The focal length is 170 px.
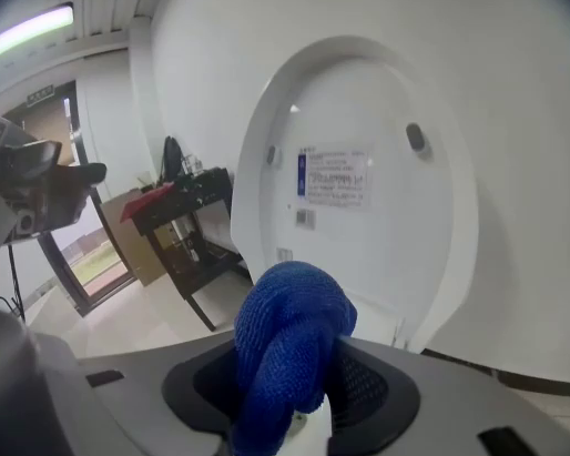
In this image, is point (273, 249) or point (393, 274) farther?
point (273, 249)

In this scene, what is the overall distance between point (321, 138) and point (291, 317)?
11.97 inches

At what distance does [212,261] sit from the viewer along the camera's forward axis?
1.038 metres

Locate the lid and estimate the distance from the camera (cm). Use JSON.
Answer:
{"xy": [364, 198], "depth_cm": 25.8}

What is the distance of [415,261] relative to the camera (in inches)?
8.53

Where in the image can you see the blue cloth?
(286,353)

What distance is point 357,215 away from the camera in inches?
10.72

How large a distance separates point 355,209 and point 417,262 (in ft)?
0.439

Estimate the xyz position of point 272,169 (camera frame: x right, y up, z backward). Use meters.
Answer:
(-0.029, 0.132, -0.368)

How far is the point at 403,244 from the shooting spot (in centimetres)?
22.7

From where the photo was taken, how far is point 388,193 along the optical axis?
0.230m

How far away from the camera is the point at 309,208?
0.333 metres

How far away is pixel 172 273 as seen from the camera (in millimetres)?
757

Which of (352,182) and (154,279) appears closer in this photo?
(352,182)

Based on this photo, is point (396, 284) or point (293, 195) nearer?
point (396, 284)

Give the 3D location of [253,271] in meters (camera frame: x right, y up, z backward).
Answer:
(-0.089, -0.120, -0.454)

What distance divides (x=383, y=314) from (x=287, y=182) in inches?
13.05

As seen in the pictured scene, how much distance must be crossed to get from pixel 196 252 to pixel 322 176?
99.6cm

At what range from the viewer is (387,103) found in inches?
7.70
